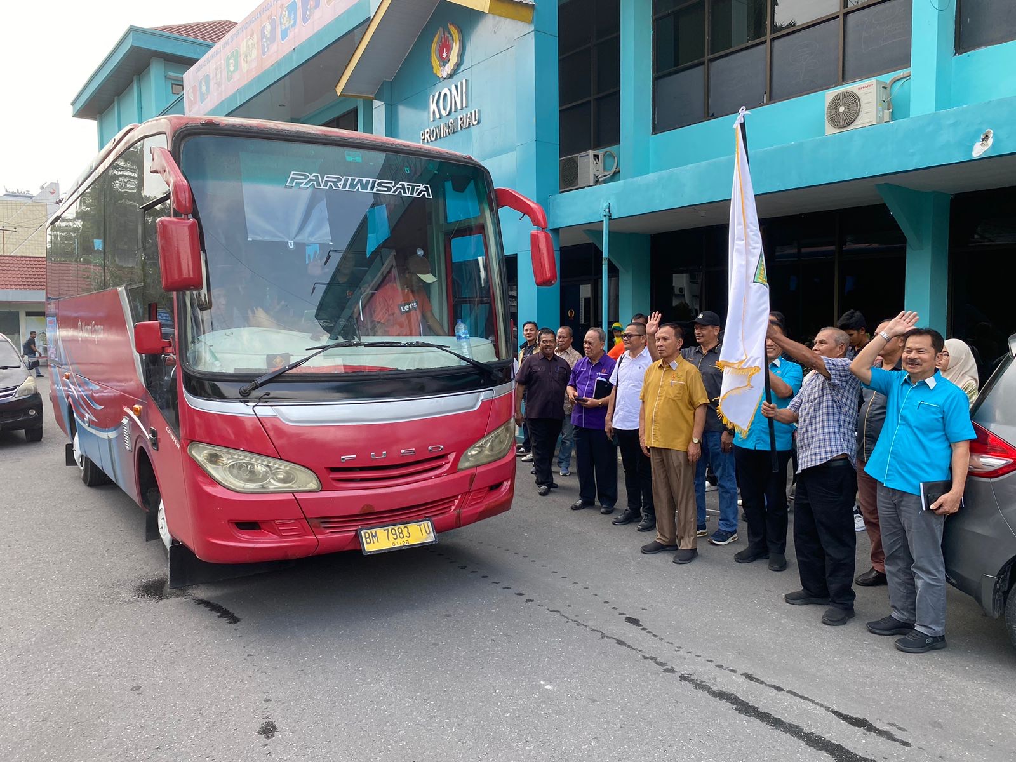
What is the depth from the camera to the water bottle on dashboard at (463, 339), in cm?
532.4
